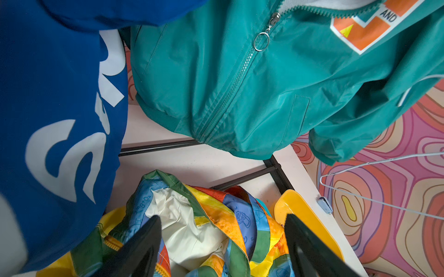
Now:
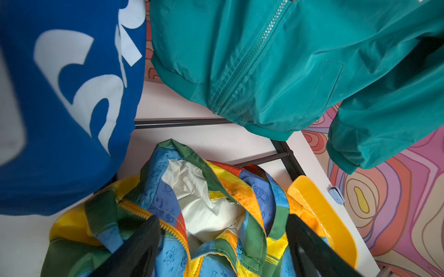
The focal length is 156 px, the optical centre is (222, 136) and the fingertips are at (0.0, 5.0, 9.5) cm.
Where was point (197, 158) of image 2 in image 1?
[181, 187]
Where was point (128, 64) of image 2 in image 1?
[111, 105]
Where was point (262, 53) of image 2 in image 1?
[237, 95]
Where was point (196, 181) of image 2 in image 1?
[181, 209]
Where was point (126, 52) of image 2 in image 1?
[108, 96]
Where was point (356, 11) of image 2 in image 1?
[312, 59]
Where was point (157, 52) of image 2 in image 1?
[139, 93]
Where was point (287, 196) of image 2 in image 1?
[268, 219]
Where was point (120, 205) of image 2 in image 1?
[106, 242]
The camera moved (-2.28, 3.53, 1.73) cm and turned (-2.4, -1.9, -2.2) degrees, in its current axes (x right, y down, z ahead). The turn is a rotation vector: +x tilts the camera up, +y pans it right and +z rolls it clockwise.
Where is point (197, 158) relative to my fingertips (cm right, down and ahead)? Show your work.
Match in image 1: (181, 187)
Lens distortion: small, but non-square pixels can throw off triangulation
Estimated depth: about 27.1 cm
Right of the camera: about -4.5 cm
Down from the camera: about 3.6 cm
From the fingertips = (right, down, depth) - fingertips = (-4.5, 3.6, 27.1) - (0.0, 5.0, 9.5) = (-4.5, -1.4, 17.6) cm
Between the fingers? no
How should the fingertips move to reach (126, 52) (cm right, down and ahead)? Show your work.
Match in image 1: (108, 96)
Lens distortion: small
Without the rotation = (108, 96) rotated by (2.4, 1.9, 2.2) degrees = (116, 86)
Parallax in y = 86 - 52 = 34 px
Pixels from centre = 86 - 136 = -50 px
Depth = (focal length * move down - pixels from centre * move ahead) / parallax = (156 * 3.53 - (-50) * 1.73) / 34 = (550.68 - (-86.5)) / 34 = 637.18 / 34 = 18.7 cm
Right of the camera: about -11.6 cm
Down from the camera: about -9.5 cm
From the fingertips = (right, down, depth) - fingertips = (-11.6, -9.5, 18.7) - (0.0, 5.0, 9.5) = (-11.6, -14.5, 9.2) cm
Between the fingers? no
